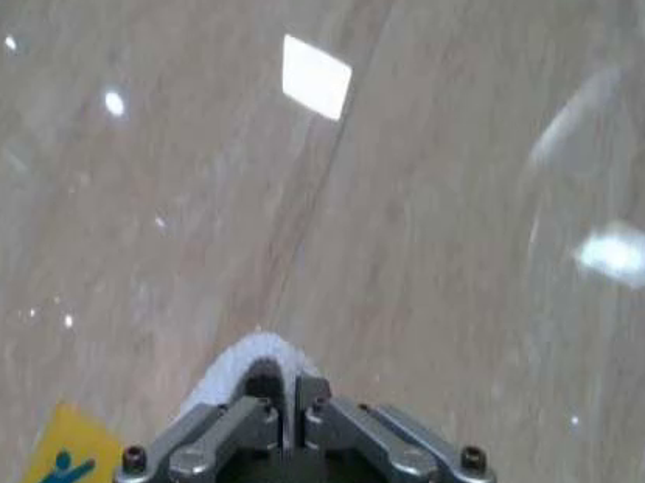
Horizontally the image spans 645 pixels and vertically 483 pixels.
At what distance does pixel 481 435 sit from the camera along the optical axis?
281 mm

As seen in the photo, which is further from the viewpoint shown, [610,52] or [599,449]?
[610,52]

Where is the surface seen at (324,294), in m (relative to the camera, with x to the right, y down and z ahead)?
(0.000, 0.022, 0.291)

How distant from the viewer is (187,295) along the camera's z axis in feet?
0.921

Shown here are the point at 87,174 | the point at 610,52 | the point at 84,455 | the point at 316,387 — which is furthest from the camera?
the point at 610,52

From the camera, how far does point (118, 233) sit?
0.935ft

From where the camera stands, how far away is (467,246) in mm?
310

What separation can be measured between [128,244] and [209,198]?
51mm

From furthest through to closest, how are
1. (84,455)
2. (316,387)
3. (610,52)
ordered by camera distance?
(610,52)
(84,455)
(316,387)

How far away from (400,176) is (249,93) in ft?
0.336

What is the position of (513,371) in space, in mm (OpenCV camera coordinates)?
(103, 53, 293)

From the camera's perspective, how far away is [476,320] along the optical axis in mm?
298

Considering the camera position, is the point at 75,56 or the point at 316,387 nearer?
the point at 316,387

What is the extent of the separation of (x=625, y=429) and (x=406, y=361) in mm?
118

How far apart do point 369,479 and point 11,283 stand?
0.761 ft

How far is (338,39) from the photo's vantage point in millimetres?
341

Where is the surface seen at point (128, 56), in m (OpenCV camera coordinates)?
(-0.128, -0.091, 0.317)

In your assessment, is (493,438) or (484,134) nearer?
(493,438)

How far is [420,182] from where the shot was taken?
31.8 cm

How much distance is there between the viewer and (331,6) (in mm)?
349

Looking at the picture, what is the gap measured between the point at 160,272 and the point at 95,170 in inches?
2.58

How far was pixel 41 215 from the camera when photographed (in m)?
0.281
